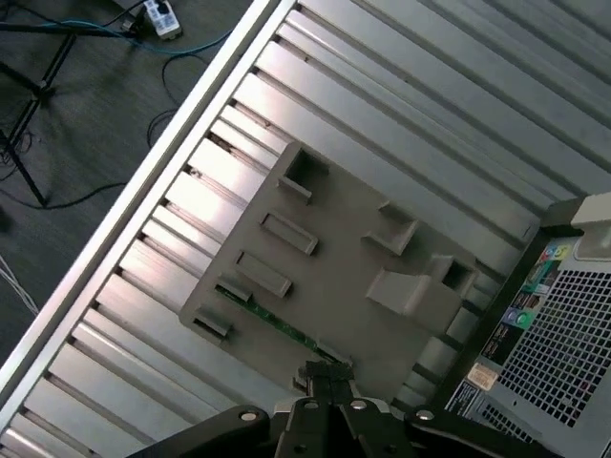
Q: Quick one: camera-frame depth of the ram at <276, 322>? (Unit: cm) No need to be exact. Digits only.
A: 35
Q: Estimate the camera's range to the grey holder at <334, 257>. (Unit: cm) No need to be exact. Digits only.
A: 36
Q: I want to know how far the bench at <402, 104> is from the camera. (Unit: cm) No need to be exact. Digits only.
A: 38
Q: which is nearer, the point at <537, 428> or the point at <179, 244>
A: point at <537, 428>
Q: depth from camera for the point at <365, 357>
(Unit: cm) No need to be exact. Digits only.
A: 36
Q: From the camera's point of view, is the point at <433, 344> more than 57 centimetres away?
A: No.
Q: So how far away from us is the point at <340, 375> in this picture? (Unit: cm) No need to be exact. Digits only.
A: 15
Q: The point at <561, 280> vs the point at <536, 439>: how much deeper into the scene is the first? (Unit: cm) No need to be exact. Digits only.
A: 7
